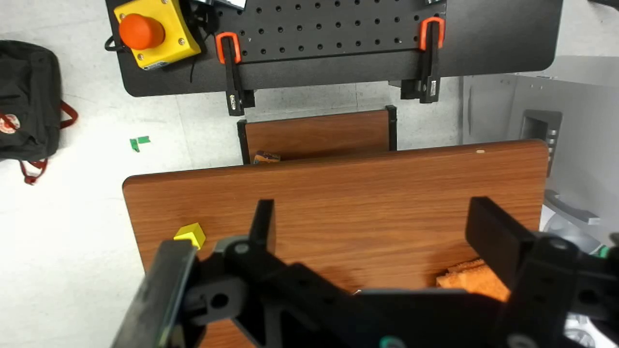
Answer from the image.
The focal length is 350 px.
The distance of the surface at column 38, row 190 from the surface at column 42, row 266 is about 33.2 cm.
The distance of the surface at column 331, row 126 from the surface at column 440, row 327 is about 108.6 cm.
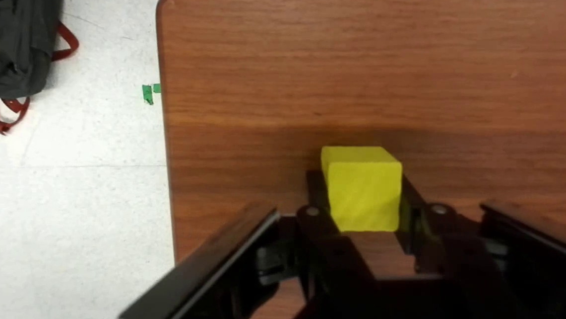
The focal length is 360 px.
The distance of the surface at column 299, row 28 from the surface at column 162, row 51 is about 6.2 cm.
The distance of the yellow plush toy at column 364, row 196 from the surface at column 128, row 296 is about 115.4 cm.
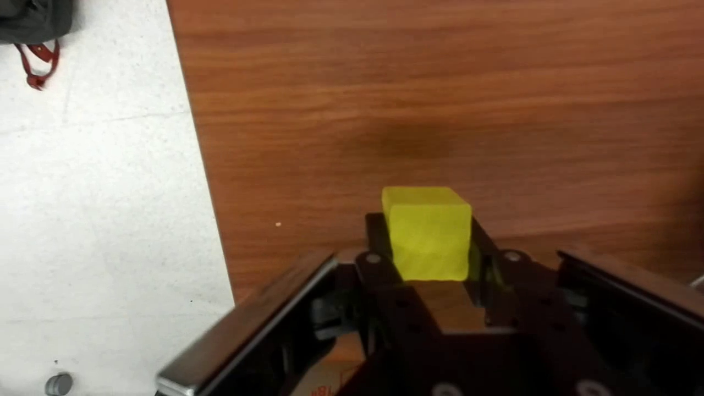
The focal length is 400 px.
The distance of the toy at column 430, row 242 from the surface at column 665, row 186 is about 13.0 cm.
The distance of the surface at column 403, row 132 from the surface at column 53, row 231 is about 132.8 cm.
